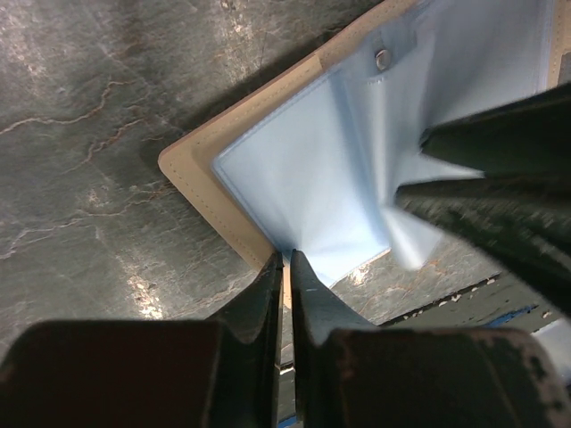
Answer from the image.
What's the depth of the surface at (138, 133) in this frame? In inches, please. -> 4.0
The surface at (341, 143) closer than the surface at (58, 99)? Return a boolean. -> false
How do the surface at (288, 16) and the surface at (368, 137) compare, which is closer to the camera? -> surface at (288, 16)
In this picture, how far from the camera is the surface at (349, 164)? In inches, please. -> 5.3
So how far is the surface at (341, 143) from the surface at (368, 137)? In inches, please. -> 0.4
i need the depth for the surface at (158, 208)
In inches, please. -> 4.7
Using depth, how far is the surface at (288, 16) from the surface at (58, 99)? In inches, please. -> 2.6
